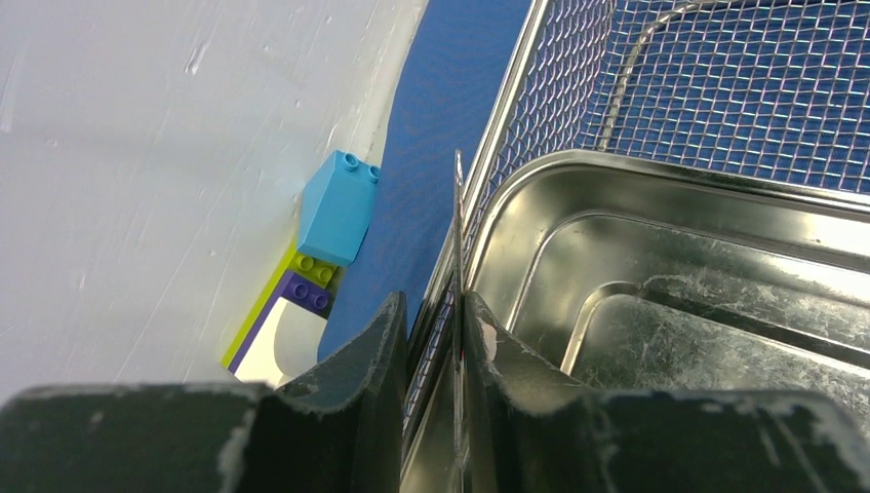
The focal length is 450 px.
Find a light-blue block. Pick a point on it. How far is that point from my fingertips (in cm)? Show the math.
Where the fingertips would meet: pixel (436, 303), depth ≈ 14.9 cm
Light-blue block: pixel (343, 185), depth ≈ 23.9 cm
Forward = object depth - fingertip depth = 23.9 - 14.9 = 9.0 cm
Right of the fingertips ≈ -5.1 cm
Down from the fingertips ≈ -5.2 cm
Distance = √(forward² + right² + down²) = √(9.0² + (-5.1)² + (-5.2)²) = 11.6 cm
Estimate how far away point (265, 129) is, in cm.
23.7
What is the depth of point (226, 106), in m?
0.22
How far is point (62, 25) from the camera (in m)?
0.16
